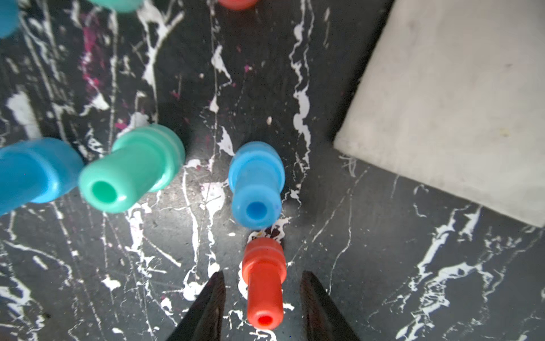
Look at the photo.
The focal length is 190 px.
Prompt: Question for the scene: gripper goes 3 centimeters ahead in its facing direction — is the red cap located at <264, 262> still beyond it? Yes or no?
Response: no

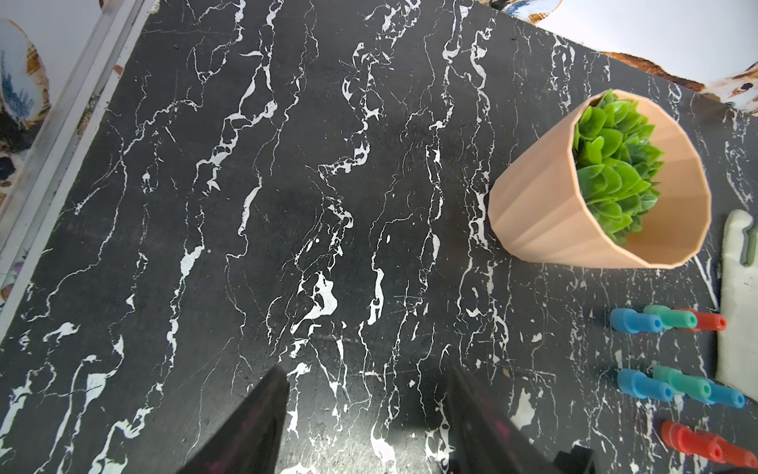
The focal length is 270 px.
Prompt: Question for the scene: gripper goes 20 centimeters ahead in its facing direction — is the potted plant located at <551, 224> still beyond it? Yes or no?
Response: no

